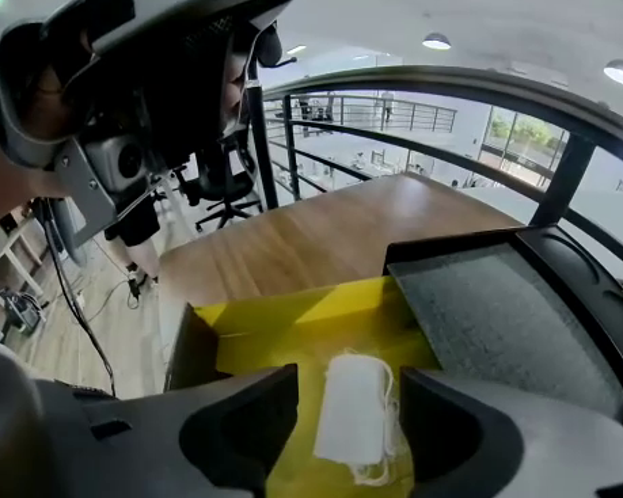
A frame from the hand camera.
From the viewpoint of this photo, the wooden table seen at (311, 235) is 0.306 m away.
From the viewpoint of this photo, pixel (281, 265) is 0.261 m away.
From the viewpoint of this photo, the open yellow box seen at (300, 322) is 0.181 m away.
From the viewpoint of this photo, pixel (261, 276) is 0.249 m away.
From the viewpoint of this photo, pixel (433, 148) is 0.519 m away.
From the viewpoint of this photo, pixel (208, 182) is 1.184 m away.
Pixel (367, 322) appears at a camera distance of 0.173 m.
Of pixel (429, 86) and pixel (224, 343), the one with the larger depth is pixel (429, 86).
